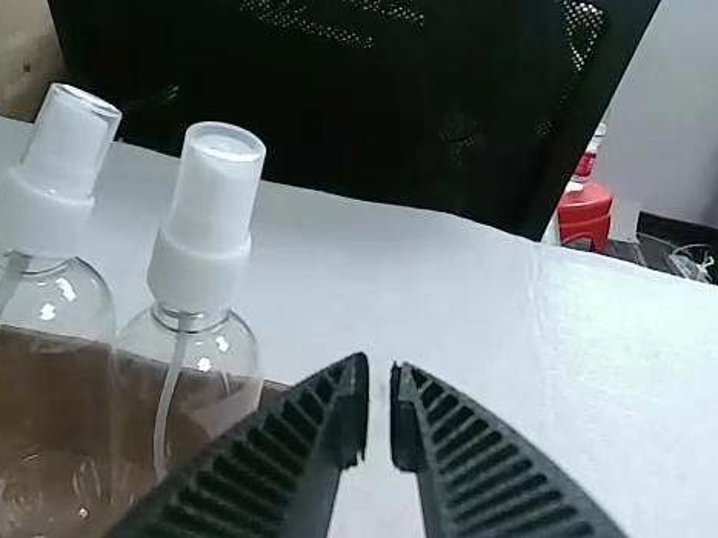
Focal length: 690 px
**Question:** In terms of depth, which comes first from the camera: the point at (62, 169) or the black chair @ (371, 54)?
**Answer:** the point at (62, 169)

**Question:** In terms of depth, which comes first from the camera: the point at (17, 388) or the point at (3, 131)?
**Answer:** the point at (17, 388)

**Question:** In terms of depth, which comes first from the camera: the point at (706, 94) or the point at (378, 34)?
**Answer:** the point at (378, 34)

**Question:** In terms of depth, which comes first from the camera: the point at (480, 51) or the point at (102, 226)?
**Answer:** the point at (102, 226)

**Question:** Tell me how far it is between the black chair @ (371, 54) and the point at (102, 226).
**Answer:** about 256 mm

**Question:** Tell me the distance between the point at (378, 34) and the point at (480, 51).
**Answer:** about 79 mm

